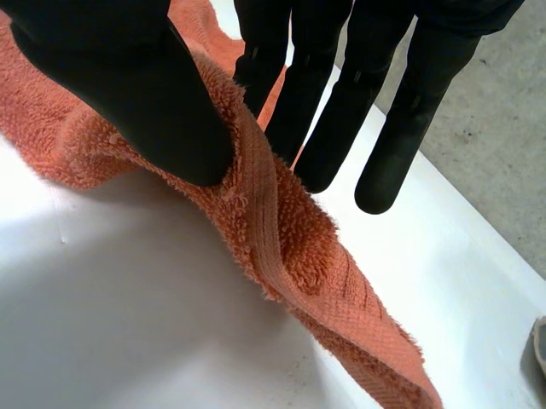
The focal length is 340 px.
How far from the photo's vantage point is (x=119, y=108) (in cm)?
6.1

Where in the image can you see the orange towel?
(273, 231)

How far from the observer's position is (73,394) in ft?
0.354

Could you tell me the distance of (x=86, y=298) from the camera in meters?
0.127

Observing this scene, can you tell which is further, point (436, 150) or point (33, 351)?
point (436, 150)

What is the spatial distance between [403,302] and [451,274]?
0.369ft

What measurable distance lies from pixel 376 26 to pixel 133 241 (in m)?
0.128

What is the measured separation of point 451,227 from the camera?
42.6cm

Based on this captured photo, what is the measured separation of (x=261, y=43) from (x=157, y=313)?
11.4cm

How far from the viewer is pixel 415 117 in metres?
0.117

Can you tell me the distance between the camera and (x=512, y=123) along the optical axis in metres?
0.543

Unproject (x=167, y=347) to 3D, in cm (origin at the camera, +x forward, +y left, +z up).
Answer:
(12.9, 3.9, -5.6)

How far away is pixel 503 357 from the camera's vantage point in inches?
10.99

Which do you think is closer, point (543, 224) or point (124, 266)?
point (124, 266)

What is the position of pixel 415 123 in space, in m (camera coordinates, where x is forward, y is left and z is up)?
(0.117, -0.051, 0.028)

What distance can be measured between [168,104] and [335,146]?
0.261 ft

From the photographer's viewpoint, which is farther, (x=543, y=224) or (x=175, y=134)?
(x=543, y=224)

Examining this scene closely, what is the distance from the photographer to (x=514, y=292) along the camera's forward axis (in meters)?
0.410
